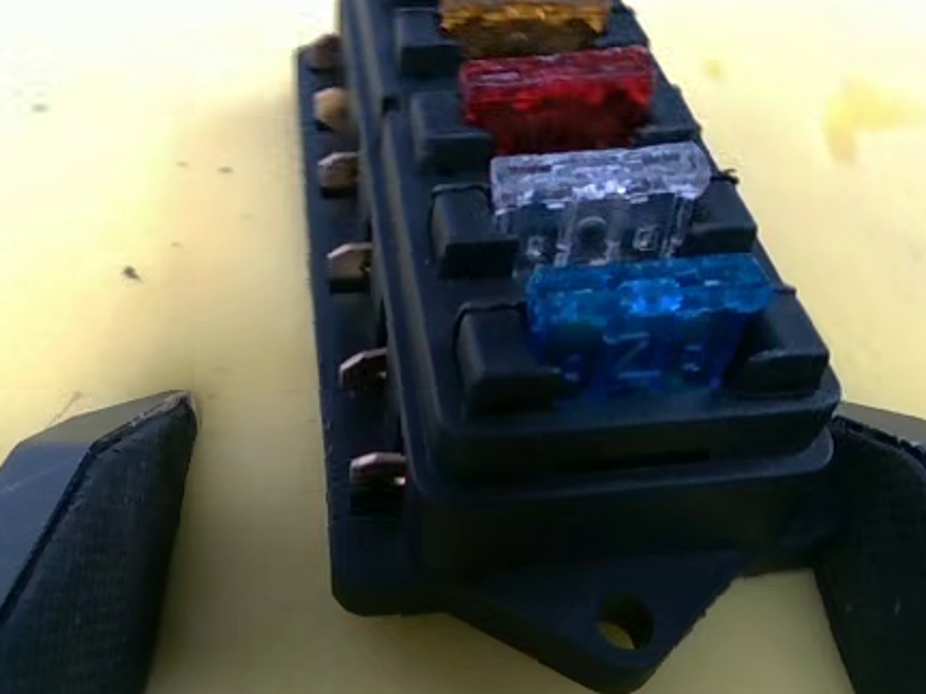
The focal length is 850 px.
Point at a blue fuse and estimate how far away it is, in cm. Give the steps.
Position in the image: (654, 324)
Edge pixels: (648, 262), (658, 388)
Span in the image = sqrt((658 - 648)^2 + (388 - 262)^2) = 126 px
Actual span ≈ 1.1 cm
Depth = focal length * actual span / span in the image = 850 * 1.1 / 126 = 7.4 cm
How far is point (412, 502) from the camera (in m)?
0.078
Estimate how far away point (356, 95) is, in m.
0.112
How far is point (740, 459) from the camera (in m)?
0.078
